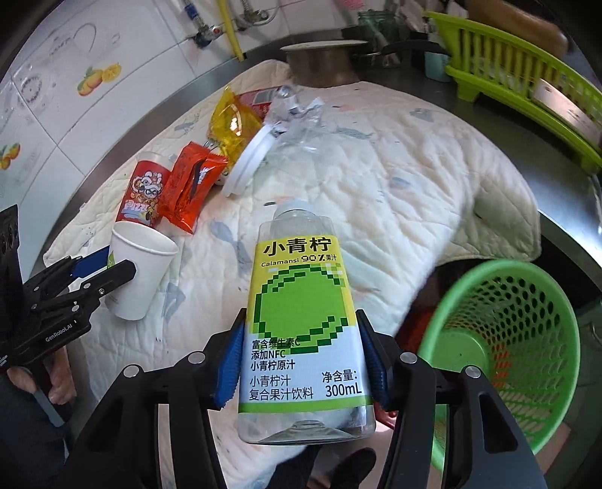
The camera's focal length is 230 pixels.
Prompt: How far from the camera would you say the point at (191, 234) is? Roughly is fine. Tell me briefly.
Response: Roughly 10 inches.

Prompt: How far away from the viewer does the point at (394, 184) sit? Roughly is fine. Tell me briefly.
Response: About 8 inches from the camera.

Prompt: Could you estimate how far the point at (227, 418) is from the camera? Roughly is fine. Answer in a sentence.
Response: I'd say 6 inches.

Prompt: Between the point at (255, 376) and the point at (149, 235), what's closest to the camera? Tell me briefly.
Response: The point at (255, 376), it seems.

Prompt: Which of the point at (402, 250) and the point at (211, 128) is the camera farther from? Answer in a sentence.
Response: The point at (211, 128) is farther.

